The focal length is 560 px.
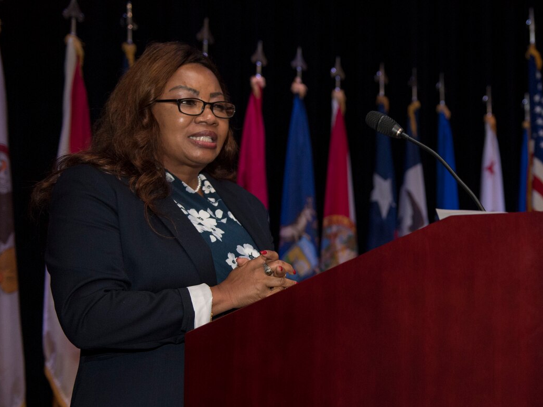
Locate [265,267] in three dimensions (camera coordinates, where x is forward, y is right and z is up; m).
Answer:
(1.30, -0.01, -0.15)

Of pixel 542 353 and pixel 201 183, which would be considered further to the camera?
pixel 201 183

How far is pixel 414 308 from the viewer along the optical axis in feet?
2.79

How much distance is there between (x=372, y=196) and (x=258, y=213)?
7.67ft

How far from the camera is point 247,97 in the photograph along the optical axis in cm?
376

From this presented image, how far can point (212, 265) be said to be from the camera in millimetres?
1477

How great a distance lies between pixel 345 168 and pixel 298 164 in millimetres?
386

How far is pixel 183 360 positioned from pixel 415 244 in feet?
2.37

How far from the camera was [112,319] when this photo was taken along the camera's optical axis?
1230 mm

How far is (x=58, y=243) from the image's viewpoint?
4.41 feet

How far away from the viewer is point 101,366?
1.35m

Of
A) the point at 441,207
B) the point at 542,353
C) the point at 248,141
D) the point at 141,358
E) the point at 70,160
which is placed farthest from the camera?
the point at 441,207

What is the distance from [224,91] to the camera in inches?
77.2

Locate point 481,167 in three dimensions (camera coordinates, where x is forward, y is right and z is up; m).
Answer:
(4.63, 1.73, 0.29)

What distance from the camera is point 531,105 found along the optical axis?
14.9 ft

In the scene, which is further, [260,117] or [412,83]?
[412,83]

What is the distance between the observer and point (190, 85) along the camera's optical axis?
1755 millimetres

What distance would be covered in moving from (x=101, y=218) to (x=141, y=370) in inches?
14.8

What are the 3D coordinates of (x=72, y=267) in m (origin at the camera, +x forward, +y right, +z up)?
(1.30, -0.46, -0.15)

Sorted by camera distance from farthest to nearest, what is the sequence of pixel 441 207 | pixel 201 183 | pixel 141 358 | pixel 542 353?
pixel 441 207 > pixel 201 183 > pixel 141 358 > pixel 542 353

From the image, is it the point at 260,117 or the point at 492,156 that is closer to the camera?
the point at 260,117

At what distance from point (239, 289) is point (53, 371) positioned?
188 centimetres

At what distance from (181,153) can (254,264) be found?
1.86 ft
